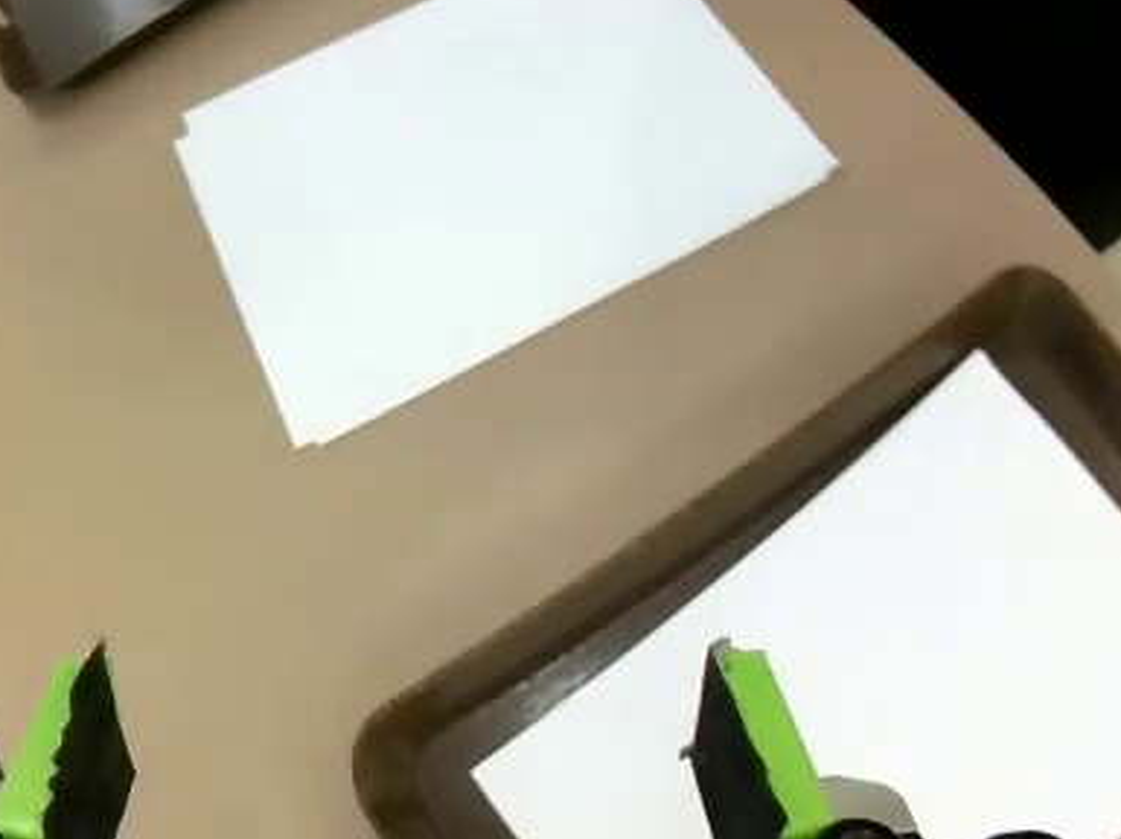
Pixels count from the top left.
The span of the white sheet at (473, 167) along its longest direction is 30.1 centimetres.
